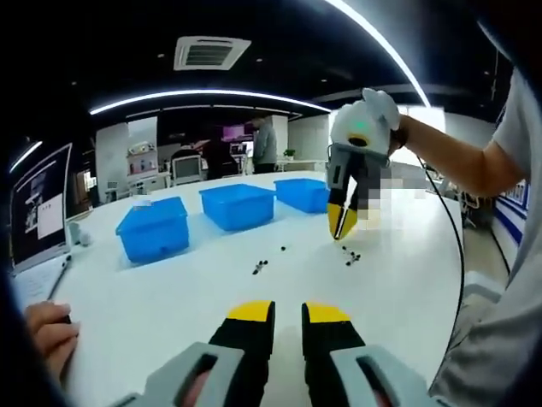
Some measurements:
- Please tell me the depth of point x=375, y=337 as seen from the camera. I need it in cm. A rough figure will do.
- 9 cm
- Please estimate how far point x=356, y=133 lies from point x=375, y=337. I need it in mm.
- 199 mm
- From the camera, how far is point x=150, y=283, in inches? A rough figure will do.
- 6 in
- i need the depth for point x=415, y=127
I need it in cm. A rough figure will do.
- 20 cm
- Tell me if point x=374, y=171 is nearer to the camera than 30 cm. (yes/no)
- Yes
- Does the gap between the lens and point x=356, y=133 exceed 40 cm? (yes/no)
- No
